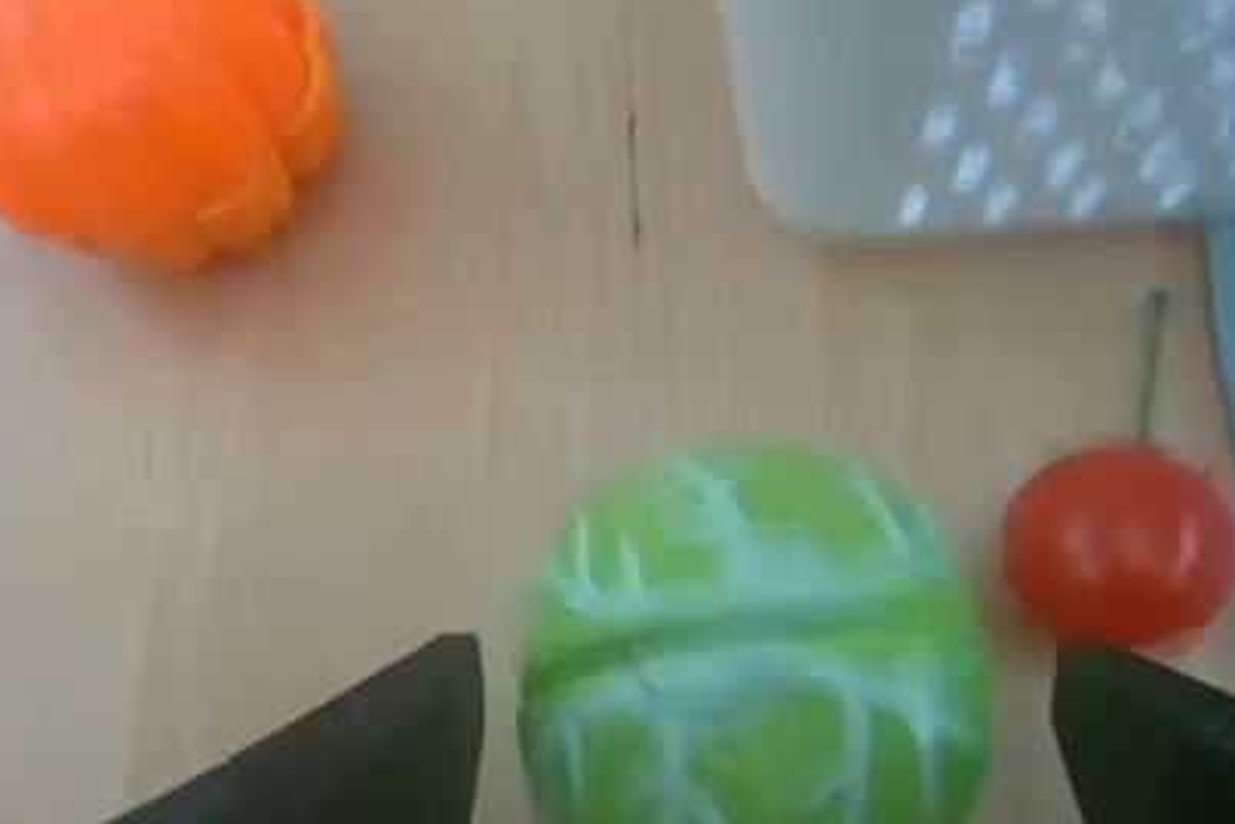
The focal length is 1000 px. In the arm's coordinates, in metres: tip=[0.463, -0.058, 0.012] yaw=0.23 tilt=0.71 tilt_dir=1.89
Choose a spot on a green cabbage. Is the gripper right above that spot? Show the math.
Green cabbage: at (754, 693)
Spot straight below the gripper: (758, 700)
Offset right in the picture ~ -0.002 m
Offset up in the picture ~ -0.004 m
Picture right, in the arm's axes = (cos(yaw), sin(yaw)) = (cos(0.23), sin(0.23)) = (0.974, 0.228)
Picture up, in the arm's axes = (-sin(yaw), cos(yaw)) = (-0.228, 0.974)
Move = offset right * picture right + offset up * picture up = -0.002 * (0.974, 0.228) + (-0.004) * (-0.228, 0.974) = (-0.001, -0.004) m
Target = tip + move = (0.463, -0.058) + (-0.001, -0.004) = (0.462, -0.062) m
Distance to move = sqrt((-0.001)**2 + (-0.004)**2) = 0.004 m
Lined up (within 0.02 m)? 0.004 < 0.02, so yes
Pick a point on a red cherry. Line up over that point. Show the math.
Red cherry: at (1119, 542)
Spot straight below the gripper: (758, 700)
Offset right in the picture ~ 0.040 m
Offset up in the picture ~ 0.017 m
Picture right, in the arm's axes = (cos(yaw), sin(yaw)) = (cos(0.23), sin(0.23)) = (0.974, 0.228)
Picture up, in the arm's axes = (-sin(yaw), cos(yaw)) = (-0.228, 0.974)
Move = offset right * picture right + offset up * picture up = 0.040 * (0.974, 0.228) + 0.017 * (-0.228, 0.974) = (0.035, 0.026) m
Target = tip + move = (0.463, -0.058) + (0.035, 0.026) = (0.498, -0.032) m
Distance to move = sqrt(0.035**2 + 0.026**2) = 0.044 m
Already lined up (within 0.02 m)? 0.044 >= 0.02, so no
